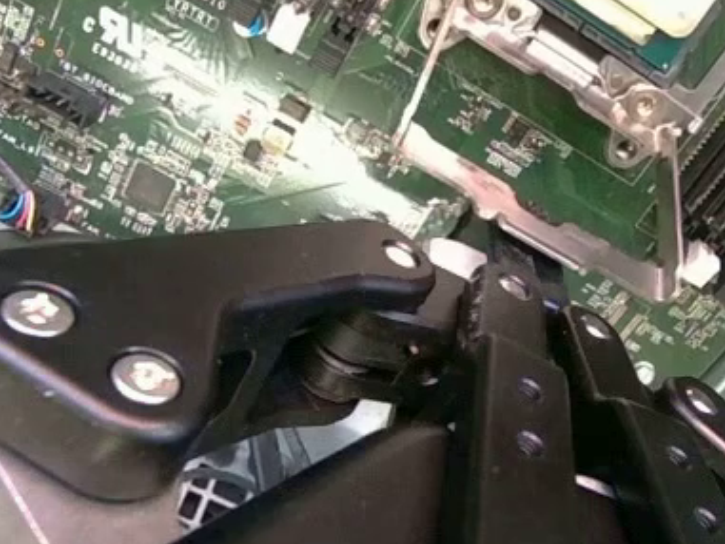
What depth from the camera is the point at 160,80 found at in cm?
19.4

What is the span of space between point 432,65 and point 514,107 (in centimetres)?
2.3

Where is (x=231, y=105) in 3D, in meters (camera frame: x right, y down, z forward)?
(-0.032, -0.042, 0.195)

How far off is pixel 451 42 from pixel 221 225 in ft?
0.258

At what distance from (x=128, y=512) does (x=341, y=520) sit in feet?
0.062

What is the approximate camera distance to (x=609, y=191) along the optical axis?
193mm

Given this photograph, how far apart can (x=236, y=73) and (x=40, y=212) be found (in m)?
0.061

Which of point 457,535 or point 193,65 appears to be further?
point 193,65

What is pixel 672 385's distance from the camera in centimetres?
11.8

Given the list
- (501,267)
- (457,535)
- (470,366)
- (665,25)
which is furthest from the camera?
(665,25)

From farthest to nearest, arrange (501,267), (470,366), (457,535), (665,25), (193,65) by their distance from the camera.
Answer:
(193,65) > (665,25) > (501,267) > (470,366) > (457,535)

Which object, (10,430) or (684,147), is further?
(684,147)

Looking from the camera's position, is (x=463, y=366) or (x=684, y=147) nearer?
(x=463, y=366)

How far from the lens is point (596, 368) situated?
0.370 ft

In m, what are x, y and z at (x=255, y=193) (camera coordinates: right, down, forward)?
(-0.028, -0.021, 0.205)

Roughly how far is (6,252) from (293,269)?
0.034m

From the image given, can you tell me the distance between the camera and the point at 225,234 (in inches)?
3.92

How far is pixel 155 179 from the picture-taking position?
0.206 m

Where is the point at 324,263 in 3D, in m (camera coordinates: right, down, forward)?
(-0.005, -0.001, 0.104)

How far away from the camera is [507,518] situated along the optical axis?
6.8 cm

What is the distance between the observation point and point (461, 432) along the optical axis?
84 millimetres

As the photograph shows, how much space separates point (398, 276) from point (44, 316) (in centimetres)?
5.0

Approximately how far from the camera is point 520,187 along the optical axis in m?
0.195
